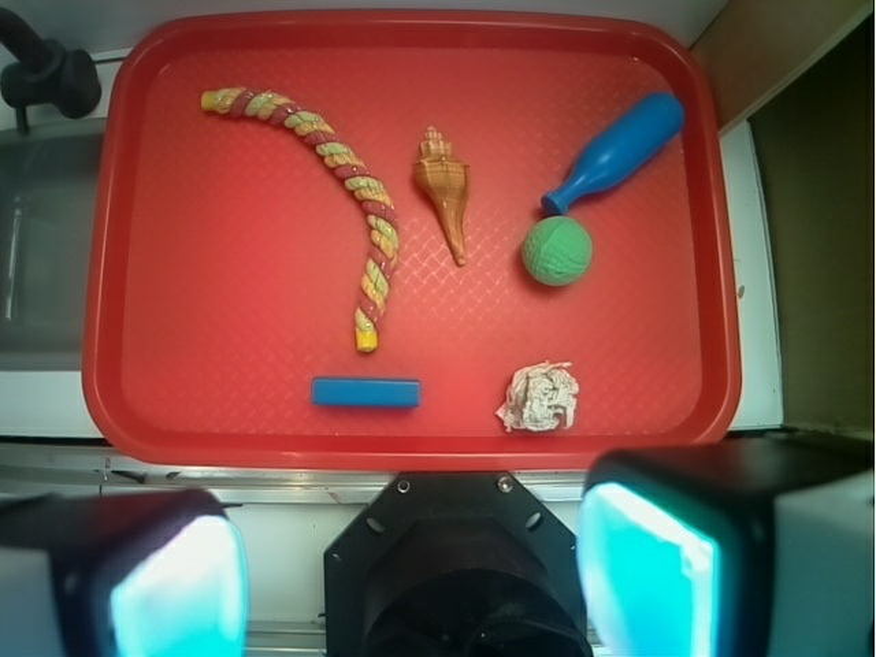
What's the camera's distance to the green ball? Give it in cm. Just the number.
26.2

What's the camera's distance to the red tray? Give it in cm. Just the number.
28.3

What's the camera's distance to the blue bottle? Give it in cm. Just the number.
27.8

How far should the jaws open to grab the green ball? Give it in cm. Just the number.
4.1

will need to grip the blue bottle, how wide is it
Give it in cm. Just the number.
3.3

